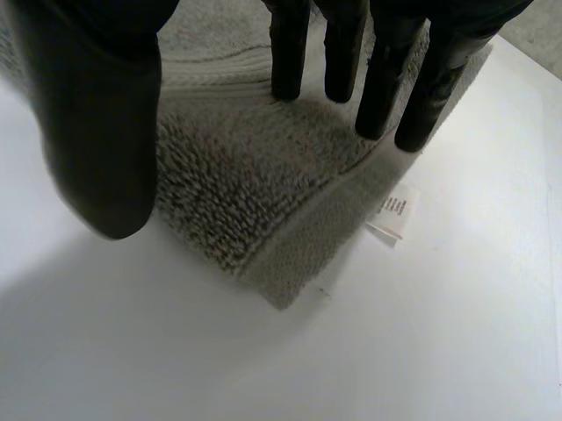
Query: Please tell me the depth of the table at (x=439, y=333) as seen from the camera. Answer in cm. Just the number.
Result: 15.0
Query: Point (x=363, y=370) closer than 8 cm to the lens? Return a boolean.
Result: False
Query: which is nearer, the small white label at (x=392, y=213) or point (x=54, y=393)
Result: point (x=54, y=393)
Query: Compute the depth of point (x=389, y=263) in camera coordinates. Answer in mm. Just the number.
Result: 160
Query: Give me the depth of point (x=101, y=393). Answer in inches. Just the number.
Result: 3.9
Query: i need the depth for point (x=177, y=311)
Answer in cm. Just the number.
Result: 11.5
